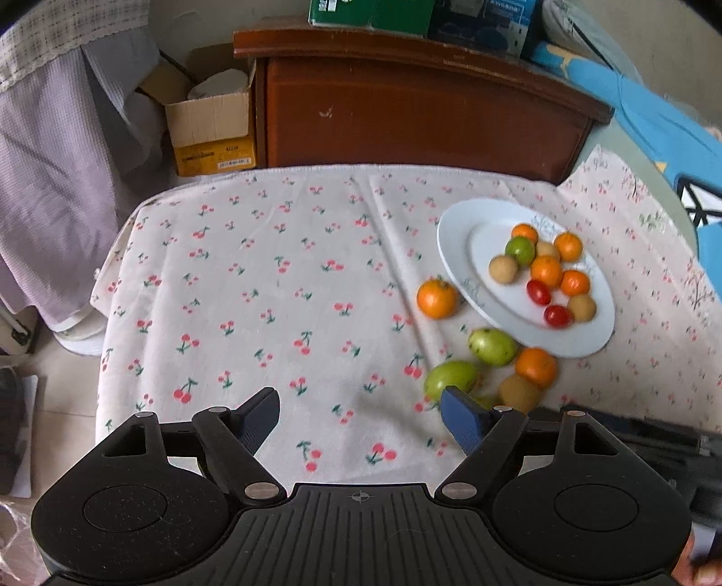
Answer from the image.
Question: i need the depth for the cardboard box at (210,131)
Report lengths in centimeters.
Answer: 39.9

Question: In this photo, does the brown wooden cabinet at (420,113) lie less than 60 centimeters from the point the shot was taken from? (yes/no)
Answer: Yes.

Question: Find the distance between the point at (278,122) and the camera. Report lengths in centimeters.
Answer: 31.1

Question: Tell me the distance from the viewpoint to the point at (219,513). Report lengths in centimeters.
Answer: 5.1

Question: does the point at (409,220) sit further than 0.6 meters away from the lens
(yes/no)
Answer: No.

